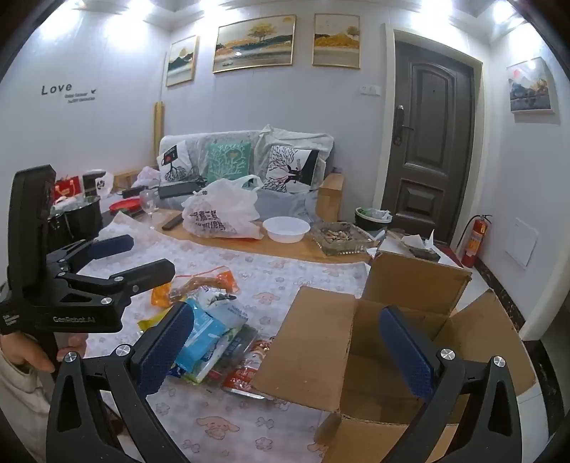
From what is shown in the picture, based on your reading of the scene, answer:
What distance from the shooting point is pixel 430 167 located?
1.67m

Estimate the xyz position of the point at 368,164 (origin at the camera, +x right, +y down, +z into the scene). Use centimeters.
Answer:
(70.1, -65.2, 165.2)

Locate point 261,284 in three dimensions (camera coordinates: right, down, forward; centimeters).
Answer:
(-4.7, 8.9, 45.9)

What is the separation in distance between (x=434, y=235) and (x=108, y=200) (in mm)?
3027

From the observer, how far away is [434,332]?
0.23 metres

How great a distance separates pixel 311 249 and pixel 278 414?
46.2 cm

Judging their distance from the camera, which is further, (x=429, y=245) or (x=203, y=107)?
(x=203, y=107)

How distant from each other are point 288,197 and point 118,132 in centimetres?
184.1

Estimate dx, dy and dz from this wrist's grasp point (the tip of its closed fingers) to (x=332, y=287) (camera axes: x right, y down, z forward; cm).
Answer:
(10.5, 6.1, 33.4)

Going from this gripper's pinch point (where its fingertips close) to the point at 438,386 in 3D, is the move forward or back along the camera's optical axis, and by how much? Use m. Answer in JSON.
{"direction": "back", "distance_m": 0.081}

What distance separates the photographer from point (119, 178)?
5.072 feet

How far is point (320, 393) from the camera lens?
144 mm

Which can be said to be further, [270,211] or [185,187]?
[185,187]

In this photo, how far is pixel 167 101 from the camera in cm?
182.5

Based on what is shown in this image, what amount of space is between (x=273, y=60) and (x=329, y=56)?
0.50 m

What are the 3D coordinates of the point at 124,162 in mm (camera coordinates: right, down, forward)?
(-1632, -821, 1688)

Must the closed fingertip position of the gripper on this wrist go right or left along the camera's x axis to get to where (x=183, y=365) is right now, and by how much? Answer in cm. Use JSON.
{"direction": "left", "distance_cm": 12.5}

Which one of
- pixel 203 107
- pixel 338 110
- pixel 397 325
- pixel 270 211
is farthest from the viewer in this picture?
pixel 203 107

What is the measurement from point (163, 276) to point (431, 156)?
7.397 ft

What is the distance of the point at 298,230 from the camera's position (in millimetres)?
675

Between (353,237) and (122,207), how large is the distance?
0.93m

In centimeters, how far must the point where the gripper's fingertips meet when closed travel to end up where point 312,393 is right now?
8.8

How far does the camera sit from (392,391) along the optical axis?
0.746 ft

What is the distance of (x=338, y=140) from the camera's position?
1633mm

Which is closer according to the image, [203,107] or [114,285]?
[114,285]

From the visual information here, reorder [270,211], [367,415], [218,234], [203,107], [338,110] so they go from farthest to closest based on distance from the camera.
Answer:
[203,107], [338,110], [270,211], [218,234], [367,415]

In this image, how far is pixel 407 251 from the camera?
0.42 metres
